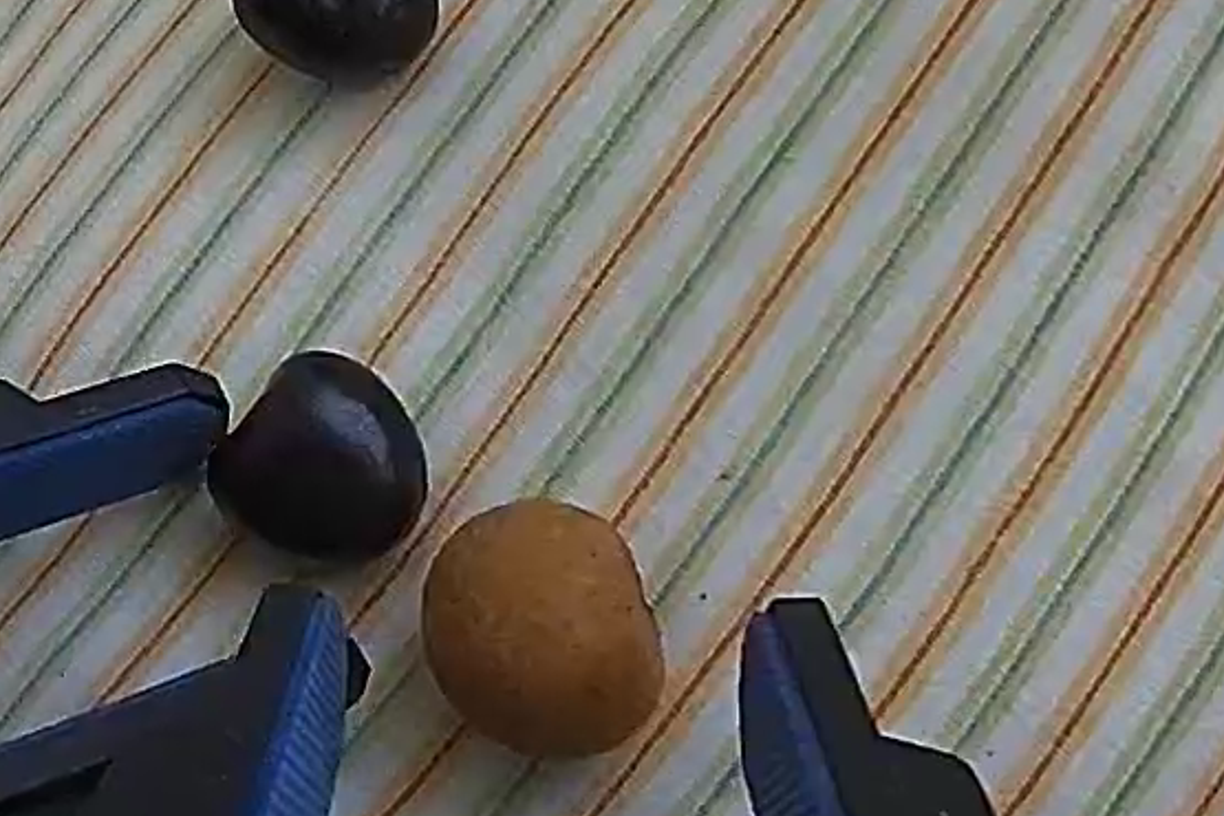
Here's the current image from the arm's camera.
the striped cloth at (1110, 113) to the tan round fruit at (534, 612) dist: 87 mm.
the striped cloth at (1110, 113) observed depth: 149 mm.
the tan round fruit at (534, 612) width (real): 23 mm.
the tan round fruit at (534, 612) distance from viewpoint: 131 mm.
